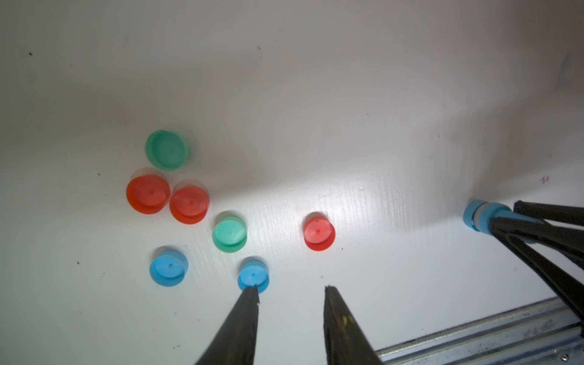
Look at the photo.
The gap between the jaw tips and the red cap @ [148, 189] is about 12.4 centimetres.
